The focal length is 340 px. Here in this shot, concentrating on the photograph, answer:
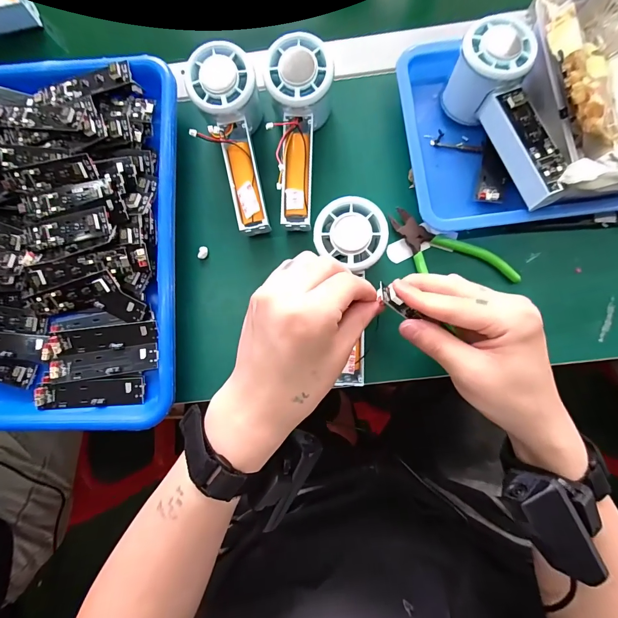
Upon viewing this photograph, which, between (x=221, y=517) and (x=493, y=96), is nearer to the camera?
(x=221, y=517)

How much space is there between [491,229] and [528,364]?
5.86 inches

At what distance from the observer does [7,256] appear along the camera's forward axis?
0.312m

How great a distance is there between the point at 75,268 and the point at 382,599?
0.389 m

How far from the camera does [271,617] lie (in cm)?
28.8

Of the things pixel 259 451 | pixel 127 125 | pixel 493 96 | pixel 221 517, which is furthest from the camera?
pixel 127 125

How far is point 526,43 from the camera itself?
27.0 centimetres

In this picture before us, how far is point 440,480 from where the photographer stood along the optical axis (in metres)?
0.357

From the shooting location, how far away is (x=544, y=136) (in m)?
0.273

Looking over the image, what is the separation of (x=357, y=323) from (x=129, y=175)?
0.247m

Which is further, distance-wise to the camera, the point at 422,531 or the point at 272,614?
the point at 422,531

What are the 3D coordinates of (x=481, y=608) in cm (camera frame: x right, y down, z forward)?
(14.7, 25.5, 29.3)

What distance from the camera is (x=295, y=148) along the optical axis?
1.004 feet

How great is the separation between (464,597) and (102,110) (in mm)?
542

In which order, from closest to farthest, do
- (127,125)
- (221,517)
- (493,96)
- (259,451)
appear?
1. (259,451)
2. (221,517)
3. (493,96)
4. (127,125)

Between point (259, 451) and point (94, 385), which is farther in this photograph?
point (94, 385)

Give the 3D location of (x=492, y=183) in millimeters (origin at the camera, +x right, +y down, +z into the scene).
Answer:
(164, -112, 309)

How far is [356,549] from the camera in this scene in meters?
0.321

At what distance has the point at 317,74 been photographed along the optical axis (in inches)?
11.16

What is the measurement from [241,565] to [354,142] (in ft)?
1.403

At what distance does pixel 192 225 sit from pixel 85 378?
17.0 centimetres

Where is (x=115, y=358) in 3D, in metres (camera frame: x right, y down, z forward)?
(-0.176, 0.045, 0.315)

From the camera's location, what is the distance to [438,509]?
337 millimetres
